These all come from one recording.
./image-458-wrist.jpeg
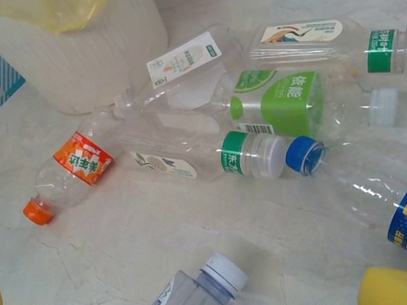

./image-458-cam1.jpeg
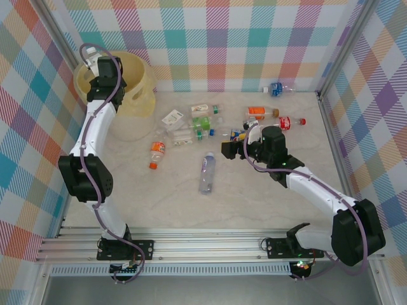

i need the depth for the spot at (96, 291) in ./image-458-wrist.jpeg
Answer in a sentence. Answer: The distance from the camera to the spot at (96, 291) in ./image-458-wrist.jpeg is 334 millimeters.
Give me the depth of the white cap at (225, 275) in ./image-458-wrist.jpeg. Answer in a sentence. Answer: The camera's distance to the white cap at (225, 275) in ./image-458-wrist.jpeg comes out to 261 millimeters.
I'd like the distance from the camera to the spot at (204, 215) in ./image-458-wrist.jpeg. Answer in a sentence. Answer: Seen from the camera, the spot at (204, 215) in ./image-458-wrist.jpeg lies at a depth of 345 millimeters.
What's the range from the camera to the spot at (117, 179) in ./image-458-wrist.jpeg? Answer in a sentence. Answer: Seen from the camera, the spot at (117, 179) in ./image-458-wrist.jpeg lies at a depth of 416 millimeters.
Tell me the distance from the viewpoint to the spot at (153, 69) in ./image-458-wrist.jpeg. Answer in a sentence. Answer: The camera is separated from the spot at (153, 69) in ./image-458-wrist.jpeg by 437 millimeters.
